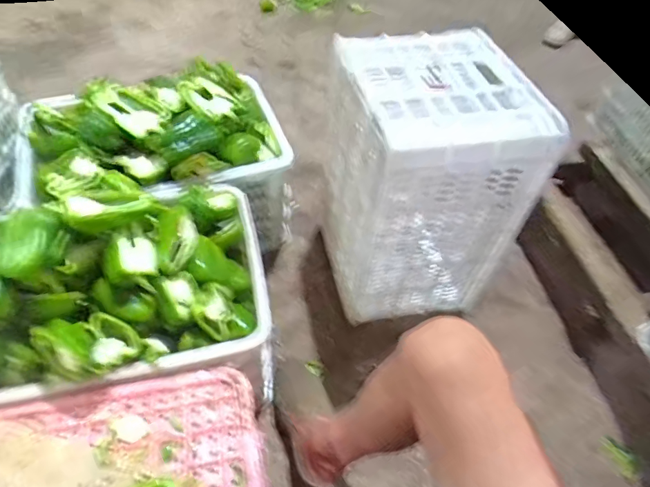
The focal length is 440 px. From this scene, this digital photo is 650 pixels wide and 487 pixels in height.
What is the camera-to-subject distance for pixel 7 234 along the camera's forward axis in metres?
0.57

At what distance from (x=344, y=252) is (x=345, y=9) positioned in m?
1.52

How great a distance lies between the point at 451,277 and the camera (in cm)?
94.6

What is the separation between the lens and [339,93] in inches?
32.08

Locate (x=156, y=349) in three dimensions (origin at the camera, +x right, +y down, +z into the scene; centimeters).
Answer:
(-24.2, 15.2, 63.2)

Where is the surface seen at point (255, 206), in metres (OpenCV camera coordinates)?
(-0.154, -0.082, 0.978)

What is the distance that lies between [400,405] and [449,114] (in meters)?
0.43

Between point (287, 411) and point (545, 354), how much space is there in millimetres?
608

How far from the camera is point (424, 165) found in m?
0.63

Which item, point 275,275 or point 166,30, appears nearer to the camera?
point 275,275

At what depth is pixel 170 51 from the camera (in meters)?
1.59

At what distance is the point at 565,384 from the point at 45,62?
1833 mm

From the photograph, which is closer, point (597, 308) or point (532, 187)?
point (532, 187)

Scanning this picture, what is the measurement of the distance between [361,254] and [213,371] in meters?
0.35

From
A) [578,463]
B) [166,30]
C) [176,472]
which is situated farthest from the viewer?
[166,30]

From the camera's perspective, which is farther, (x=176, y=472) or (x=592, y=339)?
(x=592, y=339)

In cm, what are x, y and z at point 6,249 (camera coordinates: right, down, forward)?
(-41.3, 0.8, 57.0)

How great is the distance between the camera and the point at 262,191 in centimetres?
94.9

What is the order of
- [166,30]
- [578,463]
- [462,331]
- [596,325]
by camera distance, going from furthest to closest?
[166,30] → [596,325] → [578,463] → [462,331]

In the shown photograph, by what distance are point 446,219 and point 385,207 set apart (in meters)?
0.12

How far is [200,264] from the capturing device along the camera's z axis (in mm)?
688

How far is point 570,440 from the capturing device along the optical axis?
90.7cm

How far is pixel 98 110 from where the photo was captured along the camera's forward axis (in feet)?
2.60
